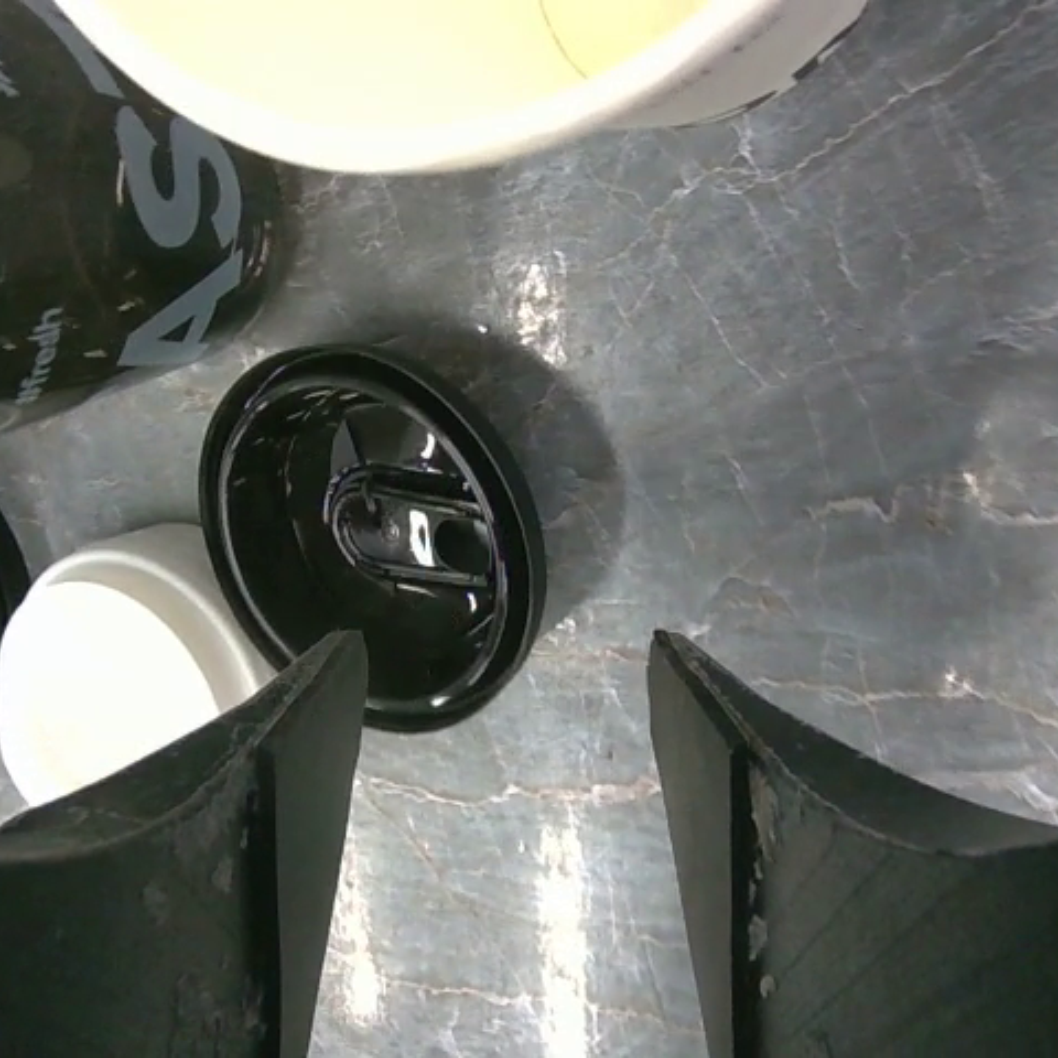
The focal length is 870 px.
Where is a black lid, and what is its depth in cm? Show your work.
Position in the image: (369, 505)
Edges: (210, 430), (536, 632)
Apparent span = √((536 − 210)² + (632 − 430)²) = 384 px
Actual span ≈ 8.8 cm
Depth = focal length × actual span / apparent span = 870 × 8.8 / 384 = 19.9 cm
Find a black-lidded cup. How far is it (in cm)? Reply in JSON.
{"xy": [34, 236], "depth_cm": 12.3}
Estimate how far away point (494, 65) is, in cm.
9.4
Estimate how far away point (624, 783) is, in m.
0.209
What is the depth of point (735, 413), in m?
0.171
